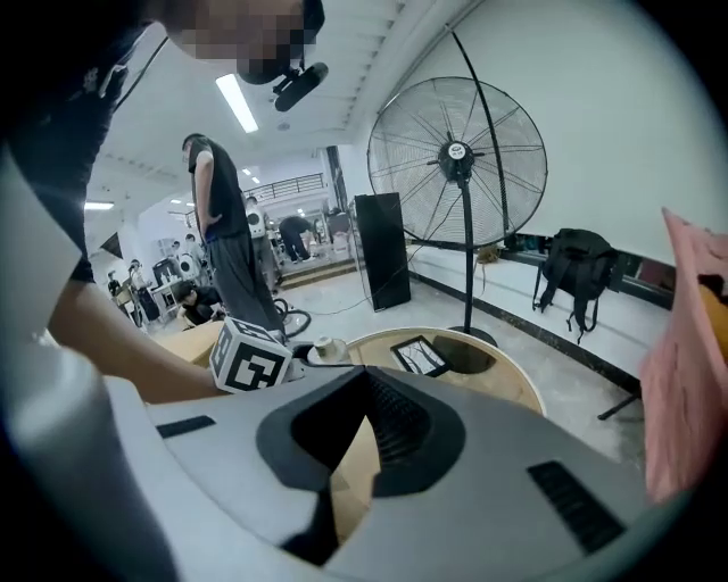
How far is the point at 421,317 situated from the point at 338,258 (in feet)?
8.317

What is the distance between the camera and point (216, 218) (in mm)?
740

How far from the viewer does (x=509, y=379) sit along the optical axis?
12.93 inches

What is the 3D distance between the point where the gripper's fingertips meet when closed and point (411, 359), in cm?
38.6

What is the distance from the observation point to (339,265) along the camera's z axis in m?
3.326

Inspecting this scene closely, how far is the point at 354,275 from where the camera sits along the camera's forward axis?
2.942 metres

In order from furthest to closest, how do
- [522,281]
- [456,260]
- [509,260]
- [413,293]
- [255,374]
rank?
1. [413,293]
2. [456,260]
3. [509,260]
4. [522,281]
5. [255,374]

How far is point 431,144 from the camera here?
1.985 ft

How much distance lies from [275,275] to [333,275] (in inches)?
48.72

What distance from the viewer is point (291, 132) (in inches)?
98.44

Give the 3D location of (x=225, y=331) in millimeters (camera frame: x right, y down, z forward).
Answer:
(-166, 54, 165)

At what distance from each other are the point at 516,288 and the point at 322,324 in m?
1.653

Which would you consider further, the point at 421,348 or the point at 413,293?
the point at 413,293

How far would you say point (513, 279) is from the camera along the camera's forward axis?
3.247ft

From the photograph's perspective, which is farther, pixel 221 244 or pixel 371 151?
pixel 221 244

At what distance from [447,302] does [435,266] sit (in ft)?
1.430

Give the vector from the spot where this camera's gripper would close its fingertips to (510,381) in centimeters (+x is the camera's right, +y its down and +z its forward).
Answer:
(36.0, 18.7, 21.6)

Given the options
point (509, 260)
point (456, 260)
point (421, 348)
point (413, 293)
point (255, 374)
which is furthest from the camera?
point (413, 293)

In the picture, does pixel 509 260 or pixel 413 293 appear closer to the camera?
pixel 509 260

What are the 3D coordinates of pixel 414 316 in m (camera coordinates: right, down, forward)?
(0.413, 0.279, 1.479)

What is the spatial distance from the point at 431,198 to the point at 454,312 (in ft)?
3.499

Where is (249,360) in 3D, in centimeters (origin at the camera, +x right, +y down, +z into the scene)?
(-12.5, 8.0, 15.3)

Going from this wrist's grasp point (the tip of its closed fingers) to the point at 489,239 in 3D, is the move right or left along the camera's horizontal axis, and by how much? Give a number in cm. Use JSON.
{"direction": "right", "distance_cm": 53.2}

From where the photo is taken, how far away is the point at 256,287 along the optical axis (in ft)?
3.384

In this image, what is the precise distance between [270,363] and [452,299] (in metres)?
1.721

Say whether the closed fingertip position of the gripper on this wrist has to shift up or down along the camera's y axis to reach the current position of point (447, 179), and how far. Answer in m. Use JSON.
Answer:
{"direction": "up", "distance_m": 0.517}

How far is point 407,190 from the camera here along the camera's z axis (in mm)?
702
